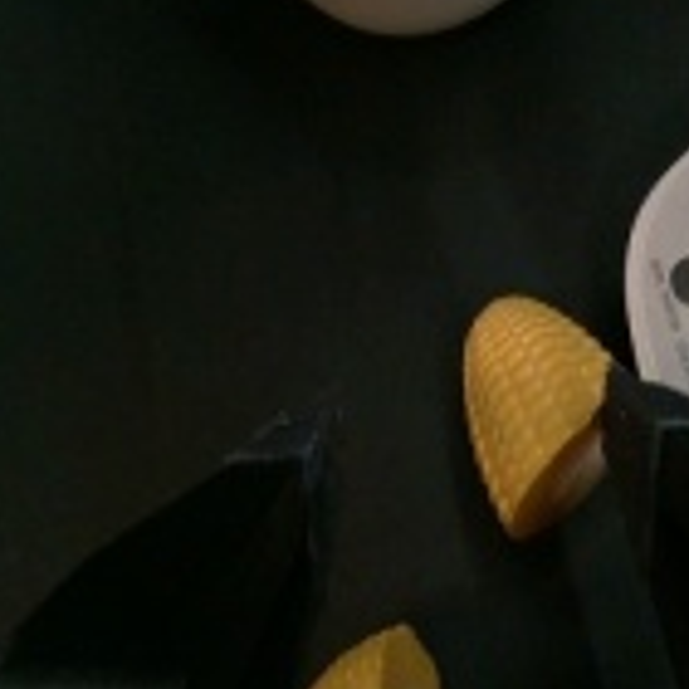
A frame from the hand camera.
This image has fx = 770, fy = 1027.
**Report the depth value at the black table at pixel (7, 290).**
0.250 metres

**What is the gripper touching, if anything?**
Possibly the toy corn piece by its right finger

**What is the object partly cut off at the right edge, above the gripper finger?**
A white rounded object with a dark spot

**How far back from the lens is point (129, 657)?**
0.076 metres

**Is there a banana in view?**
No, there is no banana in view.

